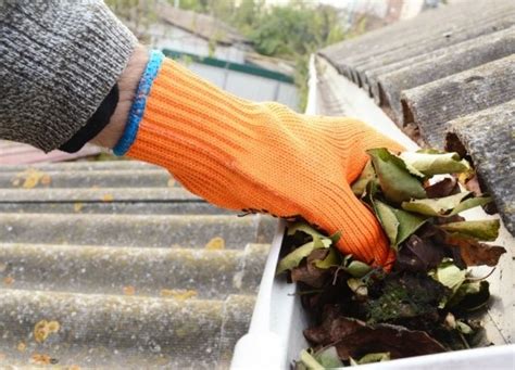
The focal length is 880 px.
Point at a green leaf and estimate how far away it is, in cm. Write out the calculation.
Position in the image: (435, 163)
Edges: (400, 157), (469, 166)
Size in pixels = √((469 − 400)² + (166 − 157)²) = 70 px
Physical size ≈ 5.1 cm
Depth = focal length × physical size / size in pixels = 880 × 5.1 / 70 = 64.1 cm
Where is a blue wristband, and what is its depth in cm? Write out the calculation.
Position in the image: (139, 103)
Edges: (120, 155), (159, 51)
Size in pixels = √((159 − 120)² + (155 − 51)²) = 111 px
Physical size ≈ 8.5 cm
Depth = focal length × physical size / size in pixels = 880 × 8.5 / 111 = 67.4 cm
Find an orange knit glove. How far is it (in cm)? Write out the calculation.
Position in the image: (262, 157)
Edges: (147, 105), (392, 253)
Size in pixels = √((392 − 147)² + (253 − 105)²) = 286 px
Physical size ≈ 22.4 cm
Depth = focal length × physical size / size in pixels = 880 × 22.4 / 286 = 68.9 cm
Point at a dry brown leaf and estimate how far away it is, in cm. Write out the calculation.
Position in the image: (476, 251)
Edges: (446, 241), (498, 258)
Size in pixels = √((498 − 446)² + (258 − 241)²) = 55 px
Physical size ≈ 3.8 cm
Depth = focal length × physical size / size in pixels = 880 × 3.8 / 55 = 60.8 cm
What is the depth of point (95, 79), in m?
0.65
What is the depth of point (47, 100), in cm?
64.2
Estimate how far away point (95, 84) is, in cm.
65.0
